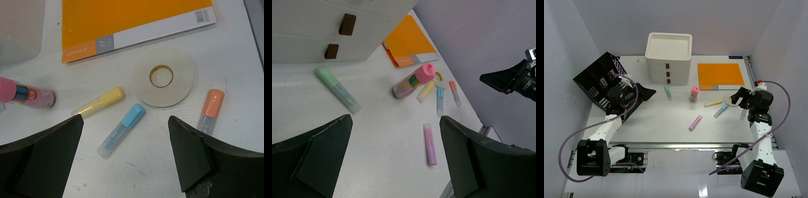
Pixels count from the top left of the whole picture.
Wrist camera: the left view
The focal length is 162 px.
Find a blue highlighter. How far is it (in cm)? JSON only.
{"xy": [122, 130], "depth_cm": 29.1}
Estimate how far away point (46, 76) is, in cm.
38.3
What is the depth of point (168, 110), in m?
0.282
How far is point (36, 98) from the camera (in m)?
0.316
